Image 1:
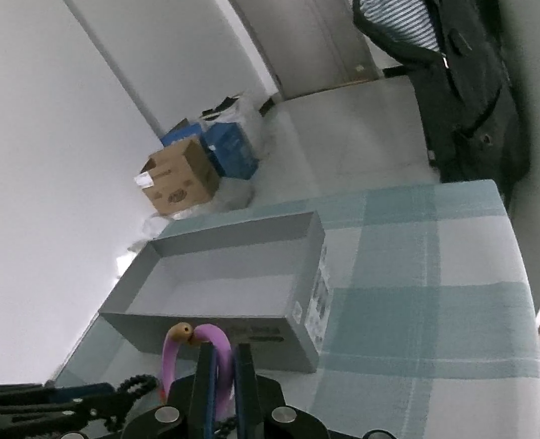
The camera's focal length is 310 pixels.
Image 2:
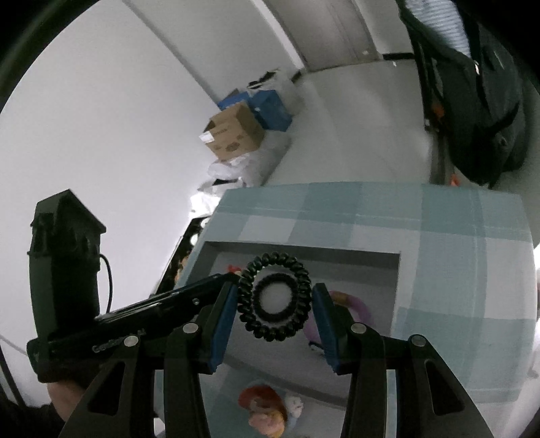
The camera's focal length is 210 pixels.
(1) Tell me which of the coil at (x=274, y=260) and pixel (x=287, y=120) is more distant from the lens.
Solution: pixel (x=287, y=120)
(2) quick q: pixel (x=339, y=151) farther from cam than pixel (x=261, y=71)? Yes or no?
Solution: No.
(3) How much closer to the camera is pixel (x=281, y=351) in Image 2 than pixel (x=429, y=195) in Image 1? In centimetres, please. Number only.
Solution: 11.7
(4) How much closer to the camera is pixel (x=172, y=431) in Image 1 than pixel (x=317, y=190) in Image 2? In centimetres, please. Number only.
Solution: 19.6
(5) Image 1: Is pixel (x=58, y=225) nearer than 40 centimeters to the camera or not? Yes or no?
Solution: No.
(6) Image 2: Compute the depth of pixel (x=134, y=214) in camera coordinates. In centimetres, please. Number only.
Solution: 81.7
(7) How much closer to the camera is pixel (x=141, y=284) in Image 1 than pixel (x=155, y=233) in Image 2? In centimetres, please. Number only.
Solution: 63.2
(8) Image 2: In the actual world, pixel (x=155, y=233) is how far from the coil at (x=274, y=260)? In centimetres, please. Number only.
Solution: 98.7
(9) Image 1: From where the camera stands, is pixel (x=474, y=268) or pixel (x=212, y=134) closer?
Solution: pixel (x=474, y=268)
